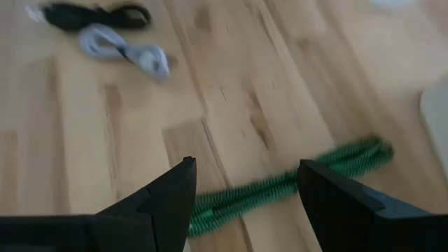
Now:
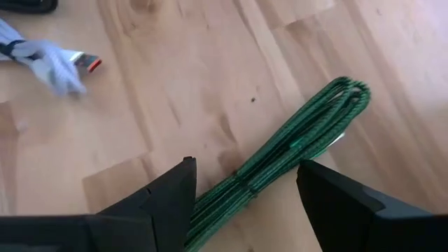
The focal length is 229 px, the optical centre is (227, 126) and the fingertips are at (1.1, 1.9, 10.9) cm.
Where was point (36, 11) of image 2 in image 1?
[136, 27]
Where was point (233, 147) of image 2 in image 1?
[260, 113]
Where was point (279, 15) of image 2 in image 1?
[291, 35]
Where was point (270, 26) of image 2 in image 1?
[286, 42]
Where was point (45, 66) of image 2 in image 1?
[150, 58]
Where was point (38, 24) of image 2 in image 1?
[134, 37]
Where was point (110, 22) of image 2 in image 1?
[182, 35]
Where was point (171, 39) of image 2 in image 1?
[221, 47]
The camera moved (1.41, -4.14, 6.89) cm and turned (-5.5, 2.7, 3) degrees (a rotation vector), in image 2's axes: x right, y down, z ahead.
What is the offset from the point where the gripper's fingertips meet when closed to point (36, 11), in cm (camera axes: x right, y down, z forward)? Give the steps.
Same point in image 1: (136, 27)
Lens distortion: small
Corrected for the turn = (136, 27) rotated by (5.5, -2.7, -3) degrees = (112, 3)
Parallax in x = 112 - 36 = 76 px
Pixels from centre = 112 - 227 = -115 px
Depth = (focal length · move right - pixels from centre · move ahead) / parallax = (229 · 1.41 - (-115) · 6.89) / 76 = (322.89 - (-792.35)) / 76 = 1115.24 / 76 = 14.7 cm
Right of the camera ≈ -12.5 cm
Down from the camera ≈ -7.5 cm
Offset = (right, down, depth) - fingertips = (-12.5, -7.5, 14.7) - (1.1, 1.9, 10.9) = (-13.6, -9.4, 3.8) cm
Between the fingers? no
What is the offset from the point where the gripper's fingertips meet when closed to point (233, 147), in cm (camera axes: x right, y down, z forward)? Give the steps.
Same point in image 1: (260, 113)
Lens distortion: small
Corrected for the turn = (260, 113) rotated by (5.5, -2.7, -3) degrees = (248, 89)
Parallax in y = 89 - 147 = -58 px
Pixels from centre = 89 - 126 = -37 px
Depth = (focal length · move down - pixels from centre · move ahead) / parallax = (229 · (-4.14) - (-37) · 6.89) / (-58) = (-948.06 - (-254.93)) / (-58) = -693.13 / (-58) = 12.0 cm
Right of the camera = (x - centre x) · depth / focal length = (233 - 227) · 12.0 / 229 = 0.3 cm
Down from the camera = (y - centre y) · depth / focal length = (147 - 126) · 12.0 / 229 = 1.1 cm
Offset = (right, down, depth) - fingertips = (0.3, 1.1, 12.0) - (1.1, 1.9, 10.9) = (-0.8, -0.8, 1.1) cm
Between the fingers? maybe
